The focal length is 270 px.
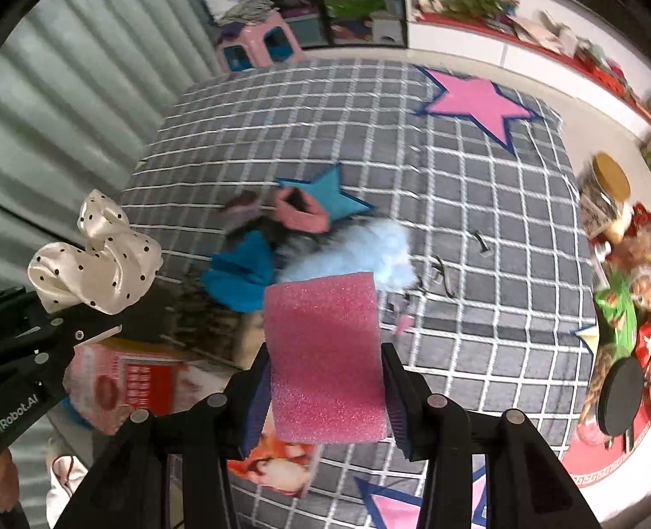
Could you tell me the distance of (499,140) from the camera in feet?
0.980

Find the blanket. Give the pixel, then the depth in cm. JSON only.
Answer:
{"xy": [455, 200], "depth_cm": 28.4}

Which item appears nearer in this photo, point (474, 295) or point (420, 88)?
point (474, 295)

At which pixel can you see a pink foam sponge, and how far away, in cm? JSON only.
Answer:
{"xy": [325, 357], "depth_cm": 9.8}

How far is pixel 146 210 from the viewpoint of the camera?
0.388 meters

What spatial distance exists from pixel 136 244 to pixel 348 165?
11.02 inches

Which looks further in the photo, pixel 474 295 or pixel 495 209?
pixel 495 209

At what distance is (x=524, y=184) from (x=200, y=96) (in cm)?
63.7

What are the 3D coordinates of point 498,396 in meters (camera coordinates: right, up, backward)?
(0.179, -0.133, -0.210)

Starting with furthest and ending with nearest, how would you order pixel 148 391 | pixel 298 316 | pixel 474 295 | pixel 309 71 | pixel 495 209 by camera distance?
pixel 309 71 → pixel 495 209 → pixel 474 295 → pixel 148 391 → pixel 298 316

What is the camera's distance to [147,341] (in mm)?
282

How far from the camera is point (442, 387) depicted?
0.747 feet

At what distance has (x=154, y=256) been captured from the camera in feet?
0.357

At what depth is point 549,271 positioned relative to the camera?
9.16 inches

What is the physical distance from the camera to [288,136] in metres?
0.367

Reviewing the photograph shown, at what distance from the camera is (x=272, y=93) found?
41.1 cm

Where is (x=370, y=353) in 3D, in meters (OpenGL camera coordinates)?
(0.017, -0.033, -0.094)

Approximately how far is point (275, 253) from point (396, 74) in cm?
37.2

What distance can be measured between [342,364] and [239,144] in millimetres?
395
